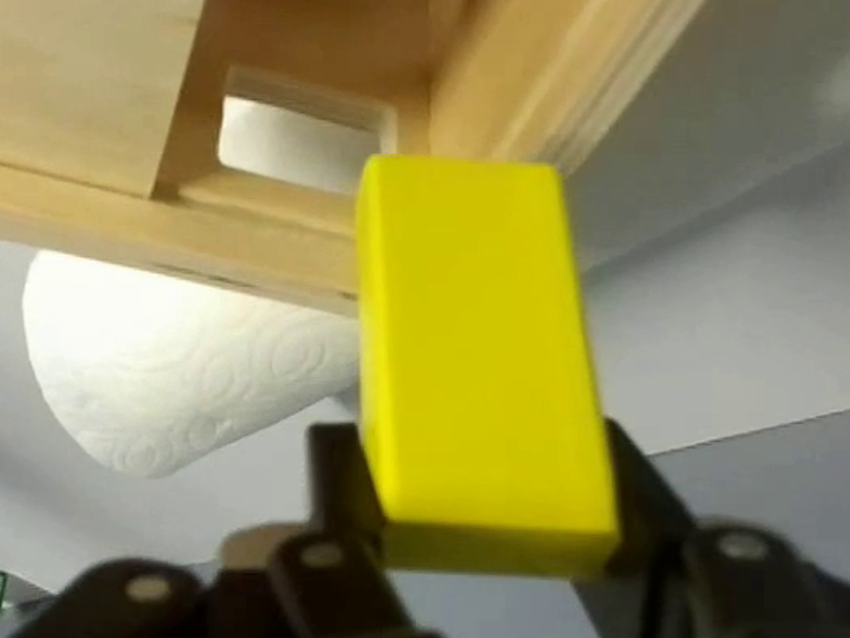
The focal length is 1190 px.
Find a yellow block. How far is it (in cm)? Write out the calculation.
Position in the image: (483, 332)
Opposite edges: (360, 385), (590, 350)
Span in the image = √((590 − 360)² + (385 − 350)²) = 233 px
Actual span ≈ 3.2 cm
Distance = focal length × actual span ÷ span in the image = 1190 × 3.2 ÷ 233 = 16.3 cm
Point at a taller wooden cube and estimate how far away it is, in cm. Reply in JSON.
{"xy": [5, 10], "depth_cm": 19.9}
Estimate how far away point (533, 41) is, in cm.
21.6
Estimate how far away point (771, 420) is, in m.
0.527
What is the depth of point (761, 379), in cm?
50.2
